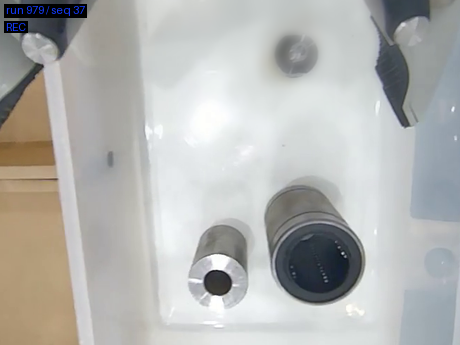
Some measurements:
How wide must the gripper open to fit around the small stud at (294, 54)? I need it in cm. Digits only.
2.5
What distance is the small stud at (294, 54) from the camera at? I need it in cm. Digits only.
19.8
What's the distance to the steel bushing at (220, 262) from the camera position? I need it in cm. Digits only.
20.7
